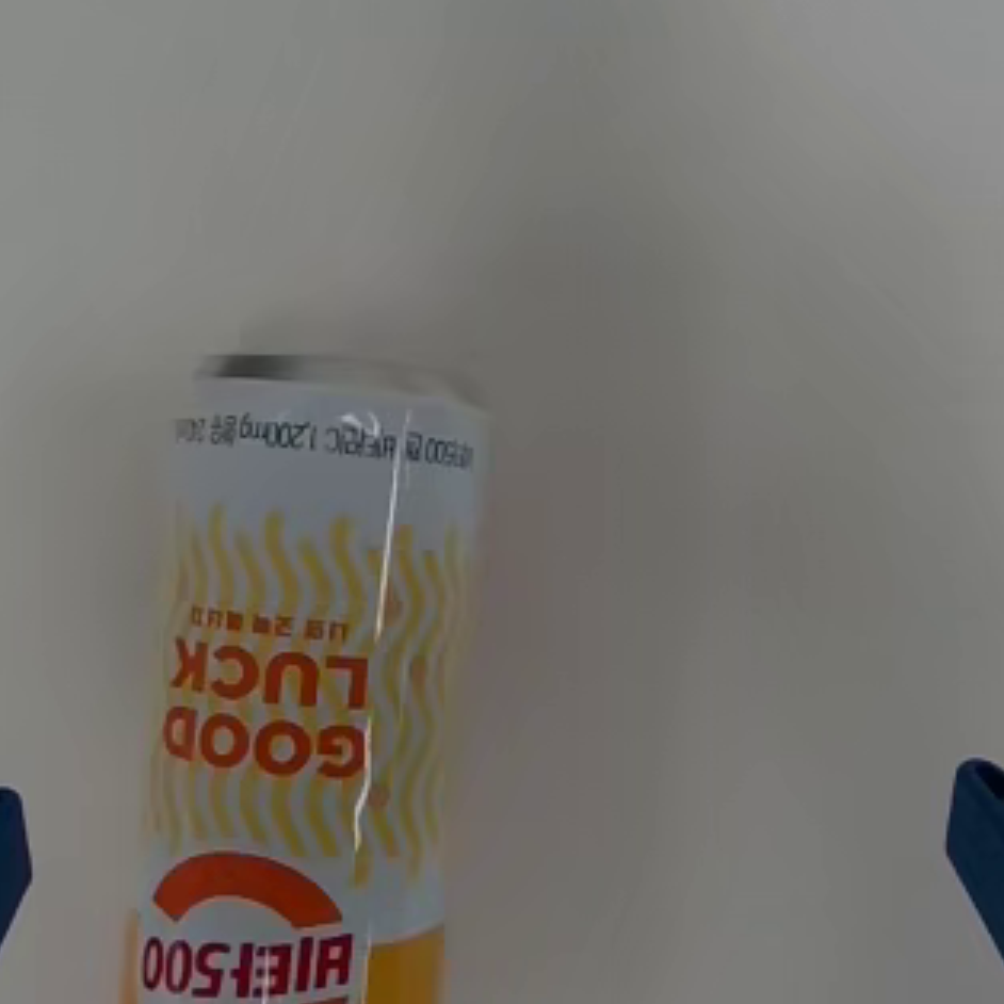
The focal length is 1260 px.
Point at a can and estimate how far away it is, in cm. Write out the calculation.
Position in the image: (286, 935)
Edge pixels: (146, 795), (442, 819)
Size in pixels = sqrt((442 - 146)^2 + (819 - 795)^2) = 297 px
True size ≈ 4.6 cm
Depth = focal length * true size / size in pixels = 1260 * 4.6 / 297 = 19.5 cm
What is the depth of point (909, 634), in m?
0.229
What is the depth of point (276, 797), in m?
0.187
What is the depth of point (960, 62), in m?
0.236
